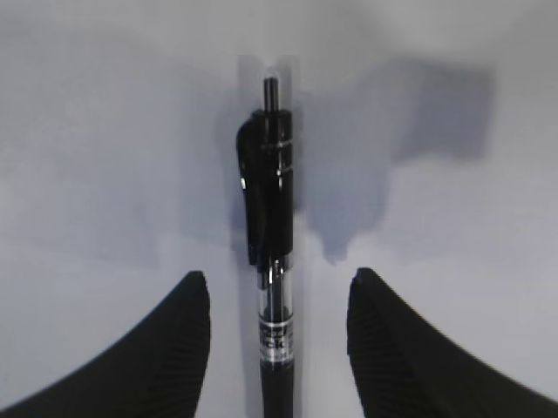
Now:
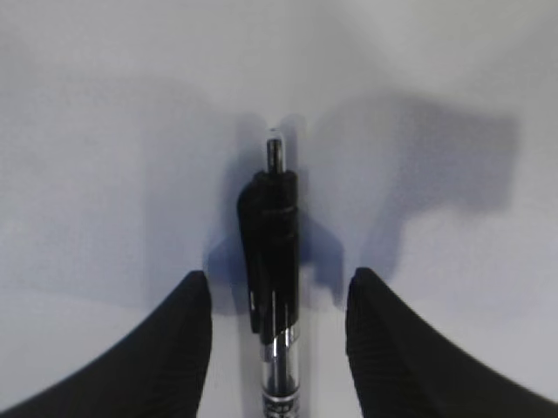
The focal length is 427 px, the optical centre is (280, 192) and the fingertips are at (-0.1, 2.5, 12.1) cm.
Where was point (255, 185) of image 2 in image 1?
[253, 121]
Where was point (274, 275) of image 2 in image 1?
[271, 207]
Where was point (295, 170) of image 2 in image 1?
[289, 108]
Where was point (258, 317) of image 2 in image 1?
[255, 250]
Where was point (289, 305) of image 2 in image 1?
[284, 235]
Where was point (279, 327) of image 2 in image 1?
[274, 256]
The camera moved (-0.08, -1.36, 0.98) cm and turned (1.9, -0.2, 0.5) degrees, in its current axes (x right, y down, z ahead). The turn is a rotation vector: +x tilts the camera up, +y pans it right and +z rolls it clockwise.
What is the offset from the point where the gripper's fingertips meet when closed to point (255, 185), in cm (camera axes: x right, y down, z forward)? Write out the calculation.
In image 1: (253, 121)
Lens distortion: small
With the camera's turn undone = (253, 121) rotated by (-1.9, 0.2, -0.5) degrees = (254, 136)
Disparity in y = 136 - 185 = -49 px
Pixels from centre = 136 - 192 = -56 px
Depth = (focal length · move down - pixels from centre · move ahead) / disparity = (427 · (-1.36) - (-56) · 0.98) / (-49) = (-580.72 - (-54.88)) / (-49) = -525.84 / (-49) = 10.7 cm
Right of the camera = (x - centre x) · depth / focal length = (255 - 280) · 10.7 / 427 = -0.6 cm
Down from the camera = (y - centre y) · depth / focal length = (185 - 192) · 10.7 / 427 = -0.2 cm
Offset = (right, down, depth) - fingertips = (-0.6, -0.2, 10.7) - (-0.1, 2.5, 12.1) = (-0.5, -2.7, -1.4) cm
Between the fingers? no
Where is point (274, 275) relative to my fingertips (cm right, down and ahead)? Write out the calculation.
In image 1: (271, 207)
Lens distortion: small
With the camera's turn undone = (271, 207) rotated by (-1.9, 0.2, -0.5) degrees = (273, 221)
Disparity in y = 221 - 275 = -54 px
Pixels from centre = 221 - 192 = 29 px
Depth = (focal length · move down - pixels from centre · move ahead) / disparity = (427 · (-1.36) - 29 · 0.98) / (-54) = (-580.72 - 28.42) / (-54) = -609.14 / (-54) = 11.3 cm
Right of the camera = (x - centre x) · depth / focal length = (274 - 280) · 11.3 / 427 = -0.2 cm
Down from the camera = (y - centre y) · depth / focal length = (275 - 192) · 11.3 / 427 = 2.2 cm
Offset = (right, down, depth) - fingertips = (-0.2, 2.2, 11.3) - (-0.1, 2.5, 12.1) = (-0.1, -0.3, -0.8) cm
Between the fingers? yes
